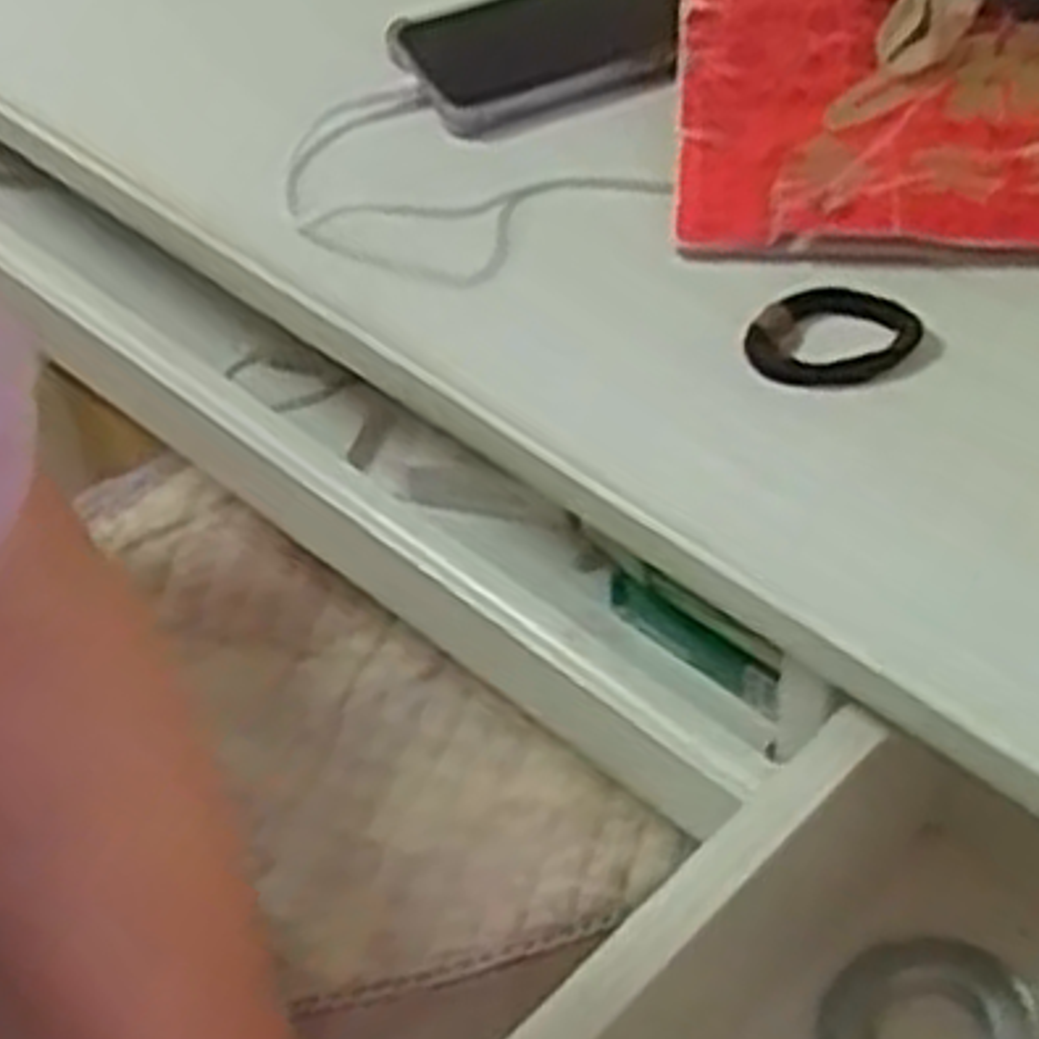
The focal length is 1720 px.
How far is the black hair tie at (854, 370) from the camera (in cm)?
64.3
